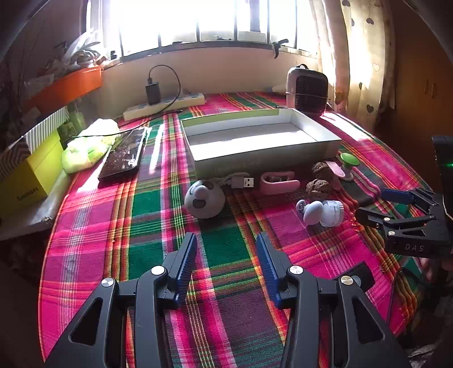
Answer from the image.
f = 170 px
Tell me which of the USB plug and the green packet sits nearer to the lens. USB plug
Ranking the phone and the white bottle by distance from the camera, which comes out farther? phone
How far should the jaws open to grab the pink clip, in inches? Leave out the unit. 1.1
